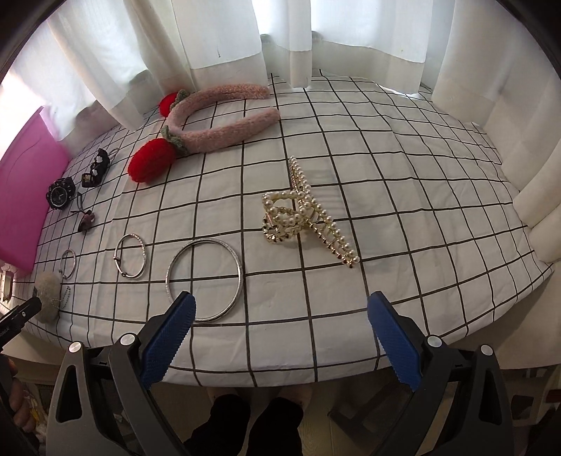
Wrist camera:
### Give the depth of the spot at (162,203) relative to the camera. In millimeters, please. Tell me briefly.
Along the camera's viewing axis, the spot at (162,203) is 209 mm out.

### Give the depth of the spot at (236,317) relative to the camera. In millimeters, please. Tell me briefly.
Along the camera's viewing axis, the spot at (236,317) is 156 mm out.

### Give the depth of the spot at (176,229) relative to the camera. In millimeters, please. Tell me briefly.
Along the camera's viewing axis, the spot at (176,229) is 194 mm out.

